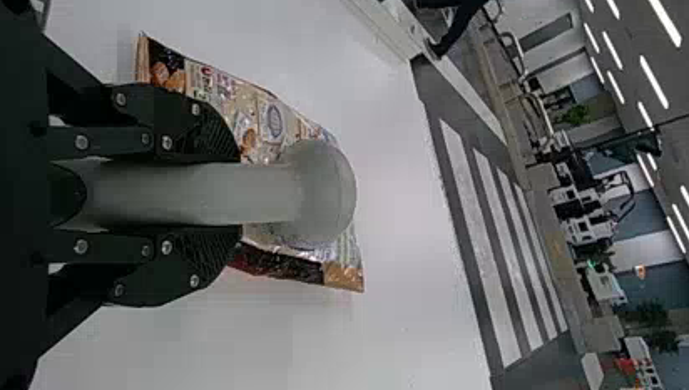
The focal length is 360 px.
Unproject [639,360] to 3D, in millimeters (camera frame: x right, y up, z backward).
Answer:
(7754, -4354, -9303)

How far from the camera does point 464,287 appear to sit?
60.5 cm

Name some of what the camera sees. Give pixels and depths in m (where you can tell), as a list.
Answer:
- scanner (320, 195)
- bag (270, 119): 0.314 m

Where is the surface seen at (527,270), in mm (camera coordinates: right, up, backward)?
(2264, -930, -4421)

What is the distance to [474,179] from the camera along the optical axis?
3.809 metres

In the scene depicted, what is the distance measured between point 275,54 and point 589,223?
928.3cm

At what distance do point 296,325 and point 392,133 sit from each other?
36.8cm

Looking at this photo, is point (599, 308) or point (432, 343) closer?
point (432, 343)

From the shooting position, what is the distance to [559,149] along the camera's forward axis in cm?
819.0

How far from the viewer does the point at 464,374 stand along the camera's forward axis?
50.6 cm

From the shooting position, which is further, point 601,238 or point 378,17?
point 601,238

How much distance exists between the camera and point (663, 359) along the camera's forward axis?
1054.8 centimetres

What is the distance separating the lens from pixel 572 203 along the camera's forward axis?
8.038 m

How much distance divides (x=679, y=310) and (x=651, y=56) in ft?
27.843

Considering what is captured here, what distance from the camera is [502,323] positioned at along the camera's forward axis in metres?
3.019

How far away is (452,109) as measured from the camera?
405.0cm

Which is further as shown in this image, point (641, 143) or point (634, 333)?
point (634, 333)

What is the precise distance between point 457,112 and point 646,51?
5.442m
